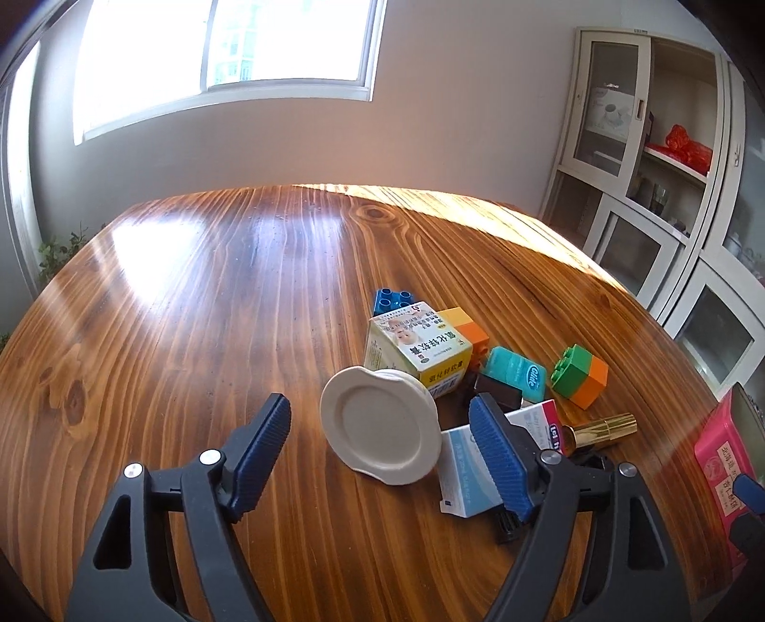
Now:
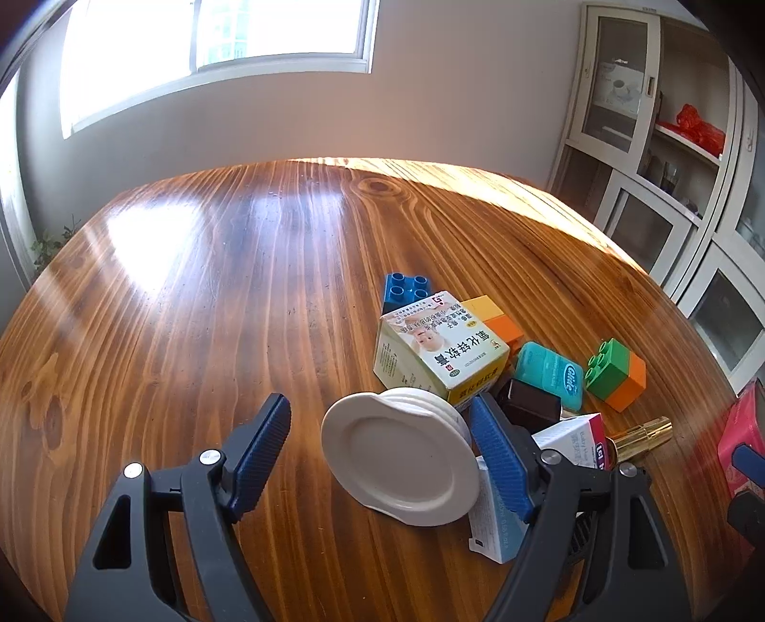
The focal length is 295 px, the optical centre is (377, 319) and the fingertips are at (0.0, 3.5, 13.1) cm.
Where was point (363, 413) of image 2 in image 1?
[354, 383]
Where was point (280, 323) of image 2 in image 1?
[287, 327]
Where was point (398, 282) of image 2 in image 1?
[386, 295]
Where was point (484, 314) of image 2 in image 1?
[456, 321]
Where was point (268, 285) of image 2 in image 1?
[277, 295]
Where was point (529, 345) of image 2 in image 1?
[497, 349]
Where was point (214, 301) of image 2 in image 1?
[230, 306]
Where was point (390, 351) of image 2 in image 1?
[376, 346]
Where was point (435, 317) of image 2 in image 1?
[413, 320]
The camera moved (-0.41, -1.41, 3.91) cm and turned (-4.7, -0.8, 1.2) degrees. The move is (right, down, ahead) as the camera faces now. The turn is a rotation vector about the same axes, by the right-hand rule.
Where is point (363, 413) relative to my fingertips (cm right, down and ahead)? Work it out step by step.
In image 1: (354, 383)
Lens distortion: small
With the camera's turn undone = (354, 383) rotated by (4.7, 0.8, -1.2) degrees = (360, 358)
Shift in y = 358 - 413 = -55 px
Pixels from centre = 358 - 319 = 39 px
Depth = (focal length · move down - pixels from centre · move ahead) / shift = (295 · (-1.41) - 39 · 3.91) / (-55) = (-415.95 - 152.49) / (-55) = -568.44 / (-55) = 10.3 cm
Right of the camera = (x - centre x) · depth / focal length = (363 - 377) · 10.3 / 295 = -0.5 cm
Down from the camera = (y - centre y) · depth / focal length = (413 - 319) · 10.3 / 295 = 3.3 cm
Offset = (right, down, depth) - fingertips = (-0.5, 3.3, 10.3) - (0.0, 3.5, 13.1) = (-0.5, -0.2, -2.8) cm
Between the fingers? maybe
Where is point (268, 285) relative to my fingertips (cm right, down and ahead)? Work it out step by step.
In image 1: (277, 295)
Lens distortion: small
With the camera's turn undone = (277, 295) rotated by (4.7, 0.8, -1.2) degrees = (280, 273)
Shift in x = 280 - 268 = 12 px
Pixels from centre = 280 - 377 = -97 px
Depth = (focal length · move right - pixels from centre · move ahead) / shift = (295 · (-0.41) - (-97) · 3.91) / 12 = (-120.95 - (-379.27)) / 12 = 258.32 / 12 = 21.5 cm
Right of the camera ≈ -8.4 cm
Down from the camera ≈ -2.7 cm
Offset = (right, down, depth) - fingertips = (-8.4, -2.7, 21.5) - (0.0, 3.5, 13.1) = (-8.4, -6.2, 8.4) cm
Between the fingers? no
